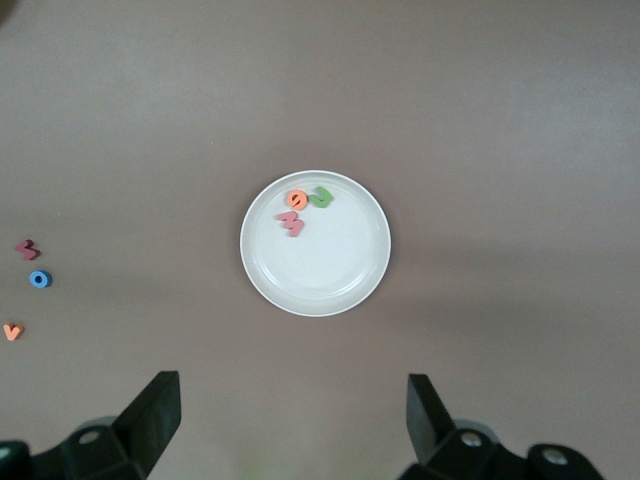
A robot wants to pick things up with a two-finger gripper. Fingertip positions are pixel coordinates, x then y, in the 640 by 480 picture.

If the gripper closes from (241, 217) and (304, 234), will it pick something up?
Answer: Yes

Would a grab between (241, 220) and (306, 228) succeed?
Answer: Yes

